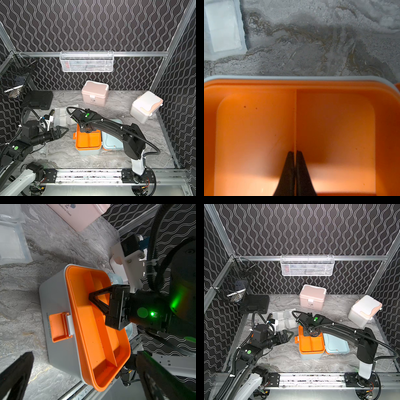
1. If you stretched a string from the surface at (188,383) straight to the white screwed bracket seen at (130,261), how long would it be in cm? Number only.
80.3
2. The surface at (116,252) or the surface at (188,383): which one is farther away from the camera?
surface at (188,383)
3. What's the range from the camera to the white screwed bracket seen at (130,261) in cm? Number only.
20.5
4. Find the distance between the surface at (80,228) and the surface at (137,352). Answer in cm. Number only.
45.8
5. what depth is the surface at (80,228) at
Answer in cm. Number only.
41.8
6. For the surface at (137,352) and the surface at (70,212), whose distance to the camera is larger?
surface at (70,212)
